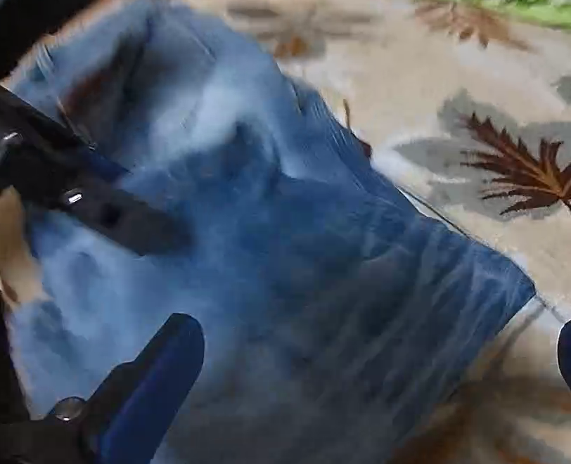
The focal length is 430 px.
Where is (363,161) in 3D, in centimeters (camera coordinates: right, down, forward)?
(4.3, -3.9, 23.5)

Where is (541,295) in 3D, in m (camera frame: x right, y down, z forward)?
(0.130, 0.036, 0.195)

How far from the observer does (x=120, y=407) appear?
0.078 m

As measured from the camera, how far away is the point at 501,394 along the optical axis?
0.172 metres

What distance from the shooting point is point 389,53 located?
33.6 centimetres

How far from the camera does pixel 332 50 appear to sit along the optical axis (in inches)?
13.70

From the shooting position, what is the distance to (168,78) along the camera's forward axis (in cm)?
26.4

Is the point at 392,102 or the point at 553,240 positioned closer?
the point at 553,240

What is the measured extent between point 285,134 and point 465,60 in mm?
193

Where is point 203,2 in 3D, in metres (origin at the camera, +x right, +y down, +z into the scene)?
(-0.107, -0.261, 0.451)

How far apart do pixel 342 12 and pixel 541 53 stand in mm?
197

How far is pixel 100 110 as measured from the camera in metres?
0.269

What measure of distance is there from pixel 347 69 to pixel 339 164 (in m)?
0.137

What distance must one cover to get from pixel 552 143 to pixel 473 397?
0.609ft

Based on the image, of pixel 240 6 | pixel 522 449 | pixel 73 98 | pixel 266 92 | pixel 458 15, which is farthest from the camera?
pixel 240 6

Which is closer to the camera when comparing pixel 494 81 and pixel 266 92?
pixel 266 92

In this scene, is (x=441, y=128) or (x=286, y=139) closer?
(x=286, y=139)

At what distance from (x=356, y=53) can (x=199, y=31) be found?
13.8 cm

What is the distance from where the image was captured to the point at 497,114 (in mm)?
276

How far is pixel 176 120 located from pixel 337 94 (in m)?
0.124

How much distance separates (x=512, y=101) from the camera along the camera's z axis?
0.282 m

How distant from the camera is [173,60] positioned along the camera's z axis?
0.875ft

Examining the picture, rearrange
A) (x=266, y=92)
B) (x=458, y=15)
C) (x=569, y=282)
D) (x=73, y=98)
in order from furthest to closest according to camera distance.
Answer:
(x=458, y=15) > (x=73, y=98) > (x=266, y=92) > (x=569, y=282)
